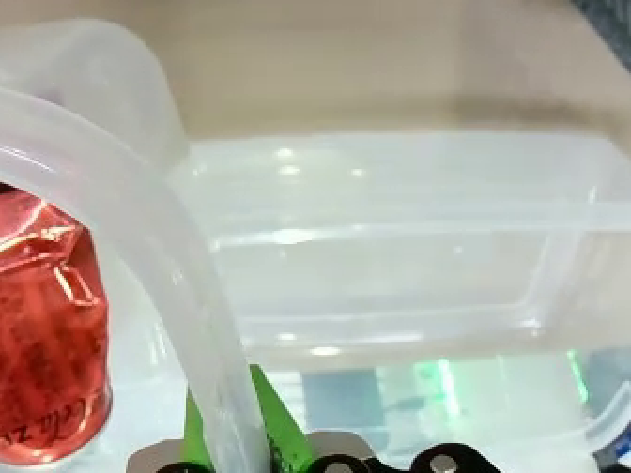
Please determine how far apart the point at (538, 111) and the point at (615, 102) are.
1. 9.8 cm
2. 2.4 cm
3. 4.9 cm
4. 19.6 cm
3.
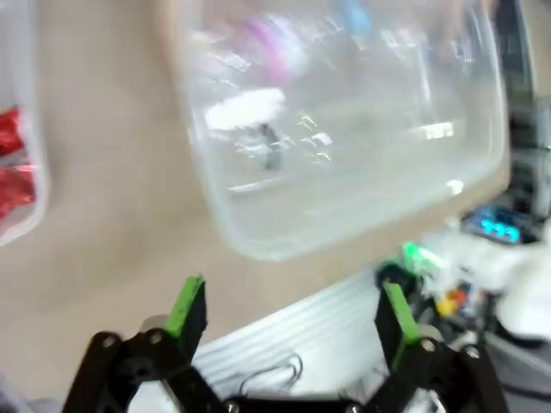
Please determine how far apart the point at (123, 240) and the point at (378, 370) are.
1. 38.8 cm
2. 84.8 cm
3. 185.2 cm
2.
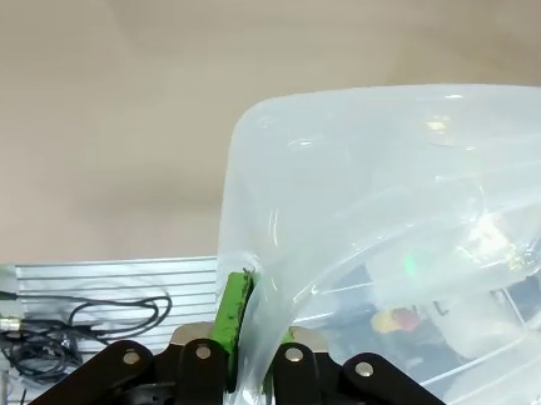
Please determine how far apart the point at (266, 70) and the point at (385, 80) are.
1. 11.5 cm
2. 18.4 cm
1.
